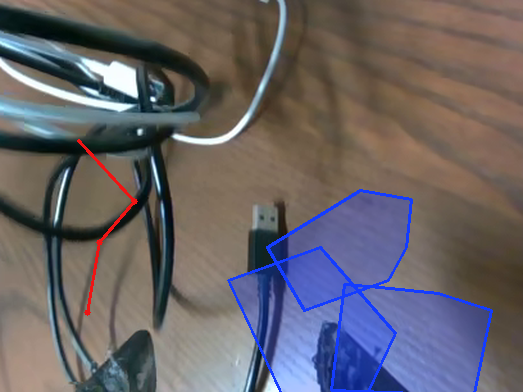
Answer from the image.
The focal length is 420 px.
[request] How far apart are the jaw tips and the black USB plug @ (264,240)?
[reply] Approximately 10.1 cm
